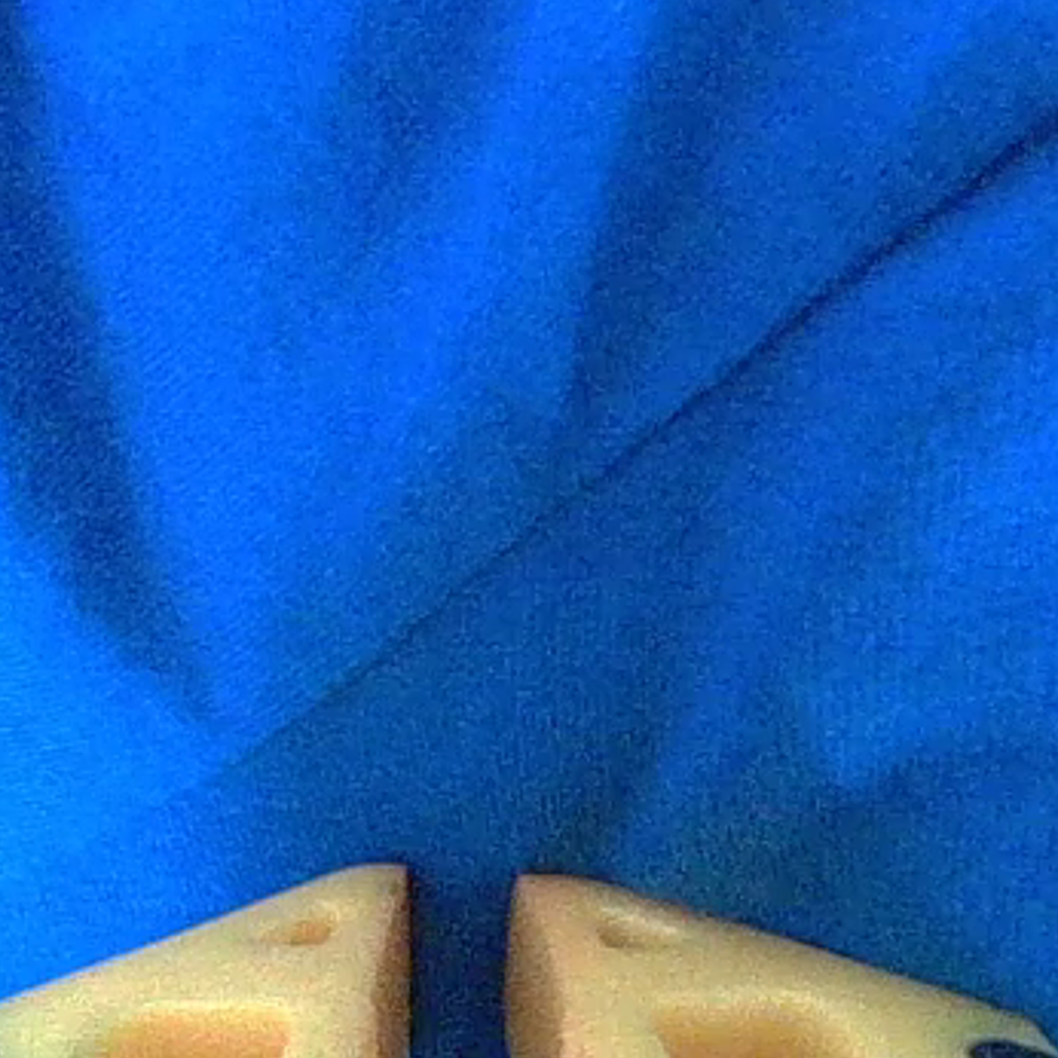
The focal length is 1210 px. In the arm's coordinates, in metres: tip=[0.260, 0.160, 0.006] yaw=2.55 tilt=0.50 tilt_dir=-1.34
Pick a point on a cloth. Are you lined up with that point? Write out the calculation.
Cloth: pixel (665, 313)
Going straight down, the gripper lands at: (495, 926)
Error right in the picture ≈ 0.015 m
Error up in the picture ≈ 0.047 m
Picture right, in the arm's axes = (cos(yaw), sin(yaw)) = (cos(2.55), sin(2.55)) = (-0.830, 0.558)
Picture up, in the arm's axes = (-sin(yaw), cos(yaw)) = (-0.558, -0.830)
Move = error right × picture right + error up × picture up = 0.015 × (-0.830, 0.558) + 0.047 × (-0.558, -0.830) = (-0.039, -0.031) m
Target = tip + move = (0.260, 0.160) + (-0.039, -0.031) = (0.221, 0.129) m
Distance to move = √((-0.039)² + (-0.031)²) = 0.050 m
Lined up (within 0.02 m)? 0.050 ≥ 0.02, so no
